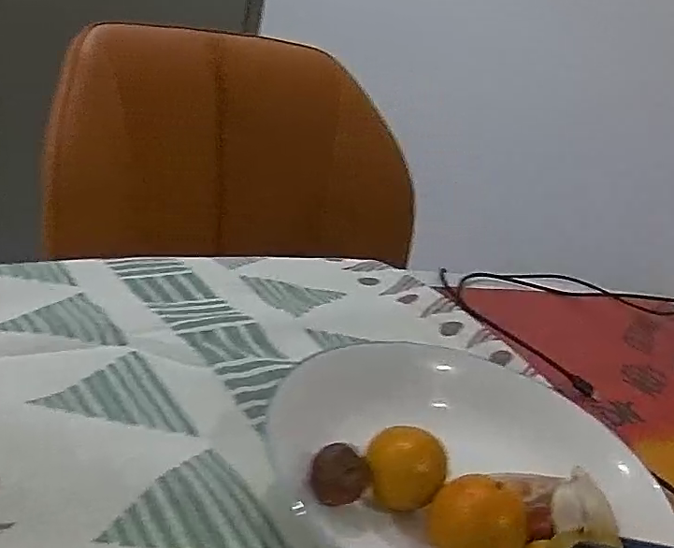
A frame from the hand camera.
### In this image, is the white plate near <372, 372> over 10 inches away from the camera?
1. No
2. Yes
2.

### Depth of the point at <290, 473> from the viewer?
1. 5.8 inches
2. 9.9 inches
2.

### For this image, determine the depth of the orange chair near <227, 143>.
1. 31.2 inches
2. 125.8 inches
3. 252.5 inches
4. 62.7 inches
1.

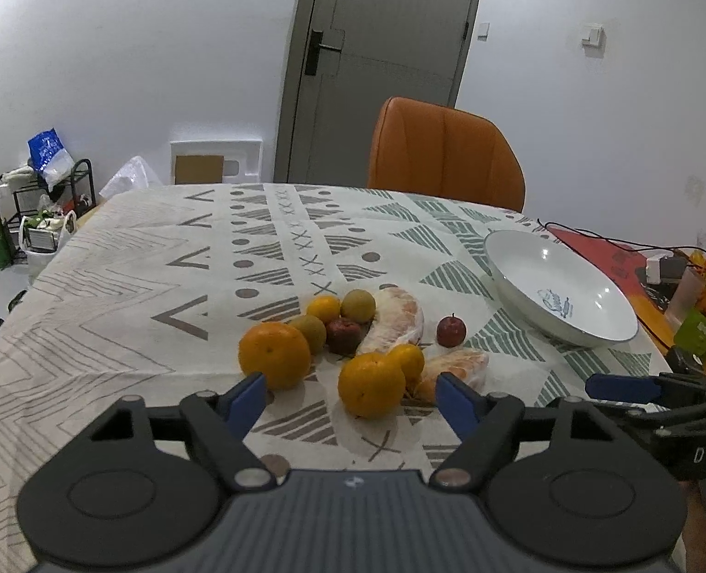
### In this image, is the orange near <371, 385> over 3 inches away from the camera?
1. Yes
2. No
1.

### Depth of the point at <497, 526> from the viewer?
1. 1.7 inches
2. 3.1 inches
1.

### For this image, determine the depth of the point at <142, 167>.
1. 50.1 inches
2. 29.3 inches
1.

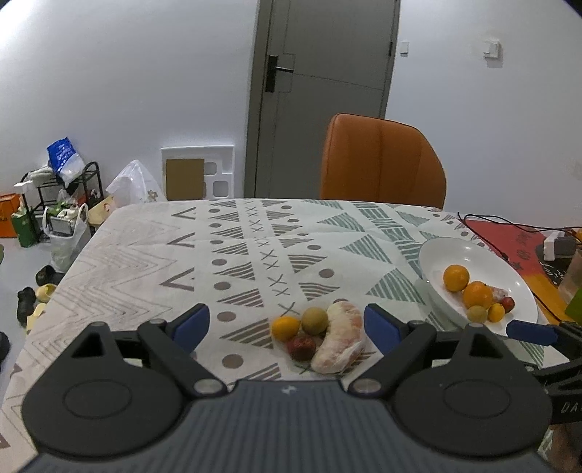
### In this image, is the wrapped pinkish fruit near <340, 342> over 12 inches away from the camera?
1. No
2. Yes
1.

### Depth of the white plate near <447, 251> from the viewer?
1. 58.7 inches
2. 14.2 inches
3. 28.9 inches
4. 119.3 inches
2.

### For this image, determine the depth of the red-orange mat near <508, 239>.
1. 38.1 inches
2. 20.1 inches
2.

